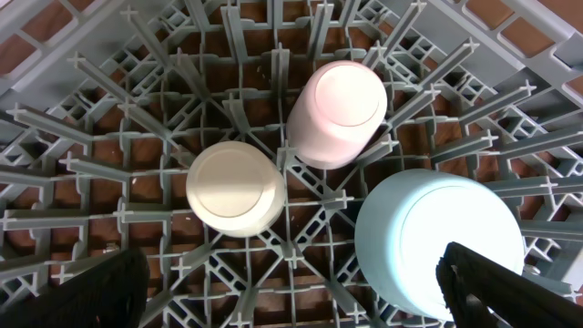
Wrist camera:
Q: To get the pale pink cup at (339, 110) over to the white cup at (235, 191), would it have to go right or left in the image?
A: left
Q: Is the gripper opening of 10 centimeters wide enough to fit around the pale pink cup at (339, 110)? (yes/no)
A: Yes
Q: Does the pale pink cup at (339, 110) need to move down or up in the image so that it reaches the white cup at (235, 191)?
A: down
